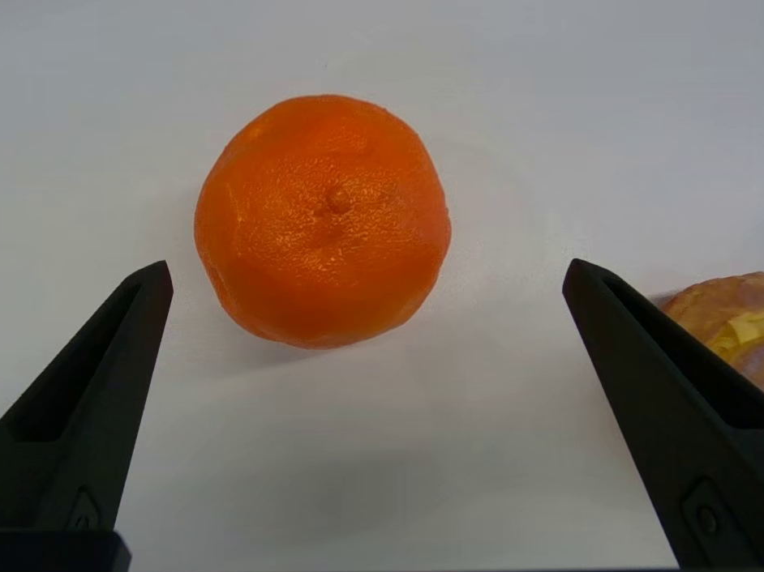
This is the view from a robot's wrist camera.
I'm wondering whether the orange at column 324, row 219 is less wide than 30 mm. No.
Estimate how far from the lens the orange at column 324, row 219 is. Approx. 130 mm.
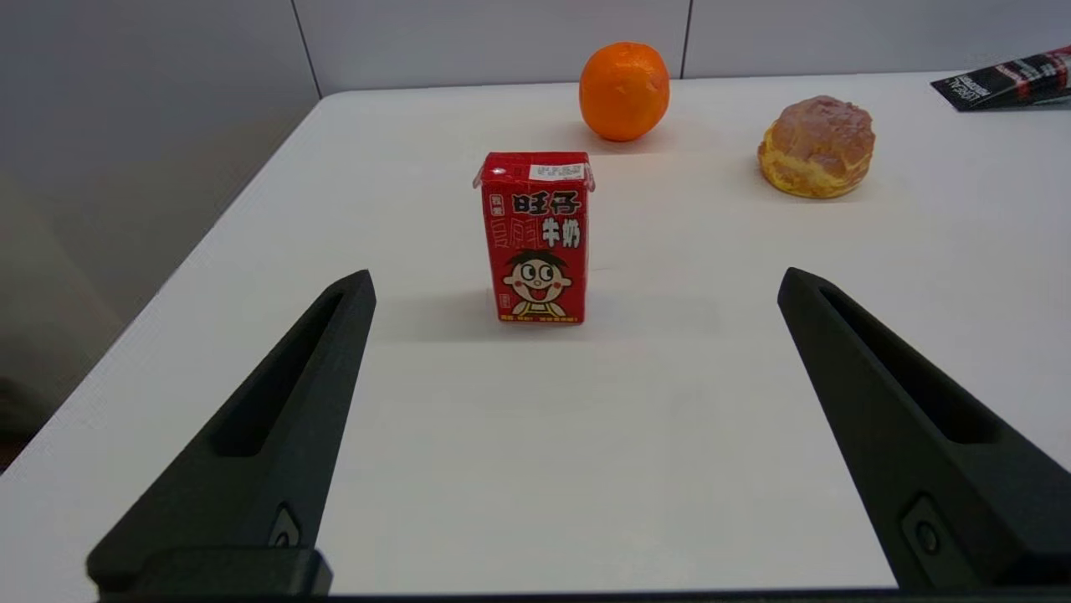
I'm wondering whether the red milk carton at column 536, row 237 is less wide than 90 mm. Yes.
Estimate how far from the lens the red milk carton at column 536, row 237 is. Approx. 261 mm.
